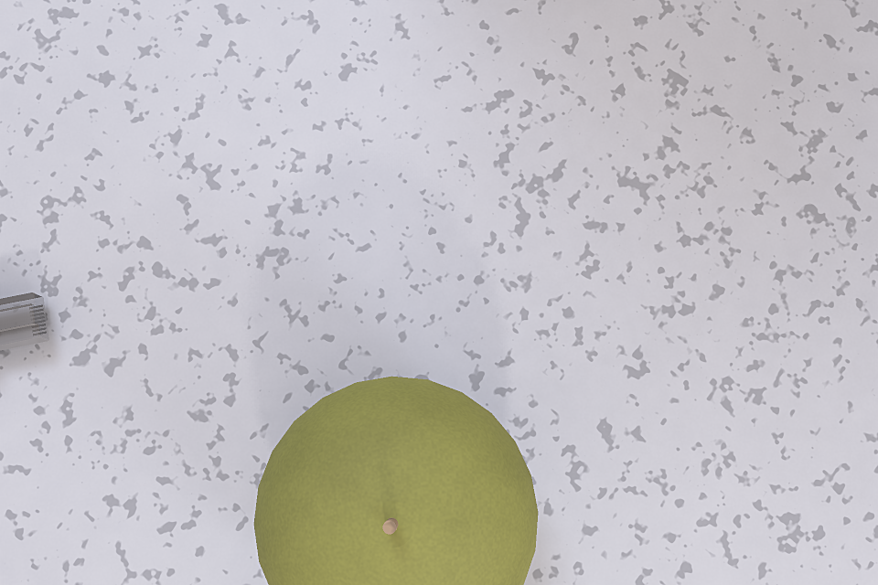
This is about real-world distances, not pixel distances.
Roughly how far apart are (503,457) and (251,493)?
7.6cm

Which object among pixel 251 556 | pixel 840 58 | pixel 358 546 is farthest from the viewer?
pixel 840 58

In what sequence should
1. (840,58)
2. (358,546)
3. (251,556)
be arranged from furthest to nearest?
(840,58), (251,556), (358,546)

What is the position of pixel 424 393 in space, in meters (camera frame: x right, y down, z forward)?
(-0.003, 0.021, 0.213)

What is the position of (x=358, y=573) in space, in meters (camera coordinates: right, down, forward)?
(-0.016, 0.054, 0.194)

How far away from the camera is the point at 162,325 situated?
10.19 inches

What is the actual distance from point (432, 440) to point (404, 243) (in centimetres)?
7.5

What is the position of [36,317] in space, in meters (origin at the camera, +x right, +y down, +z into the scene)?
(-0.100, 0.006, 0.248)

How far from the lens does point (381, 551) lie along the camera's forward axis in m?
0.194

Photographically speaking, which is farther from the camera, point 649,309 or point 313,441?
point 649,309

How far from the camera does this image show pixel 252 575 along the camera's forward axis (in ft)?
0.814

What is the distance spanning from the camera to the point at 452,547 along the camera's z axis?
0.642 ft

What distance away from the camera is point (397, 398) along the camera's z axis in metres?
0.209

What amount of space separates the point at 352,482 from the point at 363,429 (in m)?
0.011

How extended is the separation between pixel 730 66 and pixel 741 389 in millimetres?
88

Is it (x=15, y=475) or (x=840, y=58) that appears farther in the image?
(x=840, y=58)

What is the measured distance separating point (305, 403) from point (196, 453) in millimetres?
30

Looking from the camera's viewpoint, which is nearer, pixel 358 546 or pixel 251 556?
pixel 358 546

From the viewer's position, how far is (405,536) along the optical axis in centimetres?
19.4

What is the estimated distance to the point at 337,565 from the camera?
19.5 cm

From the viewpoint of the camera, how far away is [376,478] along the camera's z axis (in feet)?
0.647

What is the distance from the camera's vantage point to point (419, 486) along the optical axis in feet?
0.646

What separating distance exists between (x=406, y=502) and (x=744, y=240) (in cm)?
12.3
